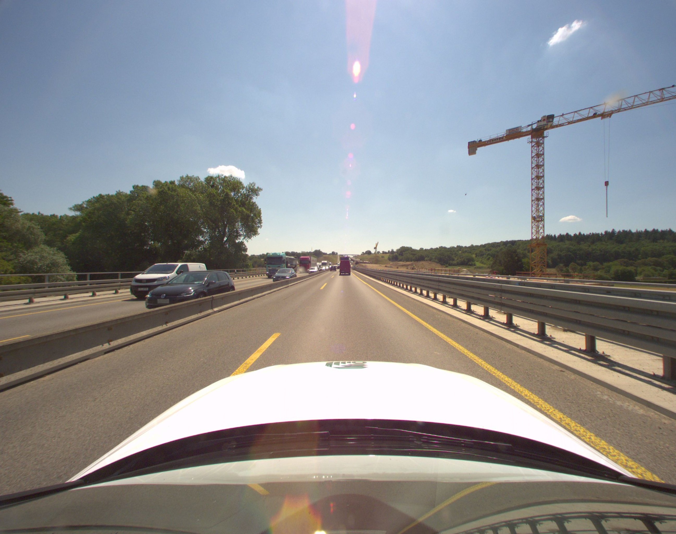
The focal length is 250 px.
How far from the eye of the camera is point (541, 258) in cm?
5794

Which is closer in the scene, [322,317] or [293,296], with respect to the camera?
[322,317]

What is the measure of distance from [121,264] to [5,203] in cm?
2926

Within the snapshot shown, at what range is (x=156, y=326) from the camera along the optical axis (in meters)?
5.91

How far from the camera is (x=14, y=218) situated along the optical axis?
3923cm

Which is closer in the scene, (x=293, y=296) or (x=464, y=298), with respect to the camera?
(x=464, y=298)

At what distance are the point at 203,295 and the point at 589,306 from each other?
421 inches

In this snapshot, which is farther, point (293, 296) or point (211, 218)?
point (211, 218)

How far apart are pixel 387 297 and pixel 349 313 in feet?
15.7

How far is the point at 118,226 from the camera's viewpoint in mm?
69494

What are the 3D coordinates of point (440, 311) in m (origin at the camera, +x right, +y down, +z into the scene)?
(3.29, 1.51, 8.46)

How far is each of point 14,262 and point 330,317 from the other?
2325 inches

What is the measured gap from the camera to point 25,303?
1072cm

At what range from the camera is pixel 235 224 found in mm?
52619

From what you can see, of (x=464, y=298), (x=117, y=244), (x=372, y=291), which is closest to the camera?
(x=464, y=298)

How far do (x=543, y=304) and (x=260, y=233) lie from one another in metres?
57.0

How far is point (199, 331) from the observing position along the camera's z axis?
6178 mm

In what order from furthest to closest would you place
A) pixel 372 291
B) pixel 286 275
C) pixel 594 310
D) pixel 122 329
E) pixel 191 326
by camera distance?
1. pixel 286 275
2. pixel 372 291
3. pixel 191 326
4. pixel 122 329
5. pixel 594 310

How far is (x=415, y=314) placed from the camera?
804 centimetres

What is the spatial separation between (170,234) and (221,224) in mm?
21549

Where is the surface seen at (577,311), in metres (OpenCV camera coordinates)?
(3.79, 0.74, 4.09)

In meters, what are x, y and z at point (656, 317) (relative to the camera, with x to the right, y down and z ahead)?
(3.77, 0.62, 3.04)

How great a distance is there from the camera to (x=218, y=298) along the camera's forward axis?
29.4 feet
